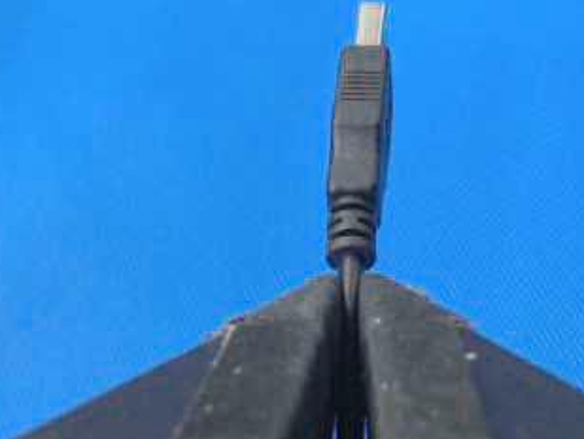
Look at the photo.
The estimated depth of the spot at column 278, row 269 from the camera is 275 mm.
In this image, the depth of the spot at column 210, row 383 is roughly 104 mm.
The distance from the camera to the spot at column 201, row 288 is 274 mm.
As far as I can tell, the spot at column 256, row 383 is 104 mm from the camera.
The camera sees the spot at column 167, row 436 at a depth of 89 mm.
